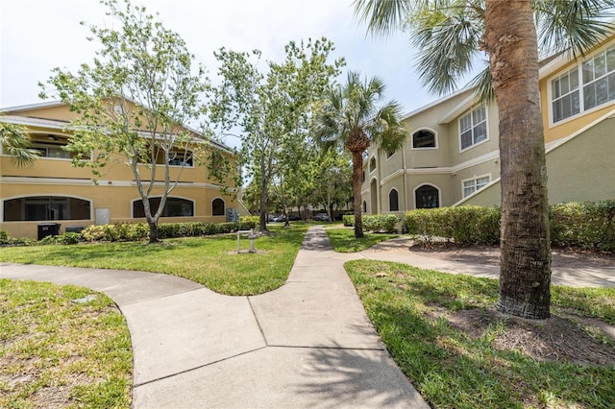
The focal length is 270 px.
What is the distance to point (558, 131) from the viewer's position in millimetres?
10750

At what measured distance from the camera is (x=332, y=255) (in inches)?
356

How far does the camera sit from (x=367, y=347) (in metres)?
3.09

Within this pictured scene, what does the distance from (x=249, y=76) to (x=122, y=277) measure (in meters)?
13.6

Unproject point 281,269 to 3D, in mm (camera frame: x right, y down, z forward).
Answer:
(-685, 1681, 6867)

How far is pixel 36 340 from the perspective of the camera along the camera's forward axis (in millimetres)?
3396

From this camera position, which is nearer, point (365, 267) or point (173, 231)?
point (365, 267)

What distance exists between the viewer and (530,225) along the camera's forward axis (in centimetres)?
324

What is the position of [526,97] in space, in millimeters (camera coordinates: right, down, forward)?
(2760, -1353, 3346)

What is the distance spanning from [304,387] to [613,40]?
46.4 feet

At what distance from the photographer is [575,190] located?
863 centimetres

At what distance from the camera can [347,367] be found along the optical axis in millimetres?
2703

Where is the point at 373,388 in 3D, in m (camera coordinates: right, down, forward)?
(0.59, 1.66, 2.39)

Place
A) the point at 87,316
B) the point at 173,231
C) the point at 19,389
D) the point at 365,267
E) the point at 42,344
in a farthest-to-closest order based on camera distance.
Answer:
the point at 173,231, the point at 365,267, the point at 87,316, the point at 42,344, the point at 19,389

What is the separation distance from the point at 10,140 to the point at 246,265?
1653cm

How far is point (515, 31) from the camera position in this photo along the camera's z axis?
3.43 meters

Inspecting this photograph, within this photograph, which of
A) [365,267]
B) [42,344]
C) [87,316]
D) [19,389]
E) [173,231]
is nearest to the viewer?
[19,389]

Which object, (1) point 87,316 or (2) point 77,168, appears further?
(2) point 77,168

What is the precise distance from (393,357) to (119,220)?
65.6ft

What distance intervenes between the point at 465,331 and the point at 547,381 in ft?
3.19

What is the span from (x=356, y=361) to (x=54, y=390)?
2899 mm

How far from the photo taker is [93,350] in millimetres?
3119

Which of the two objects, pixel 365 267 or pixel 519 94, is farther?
pixel 365 267
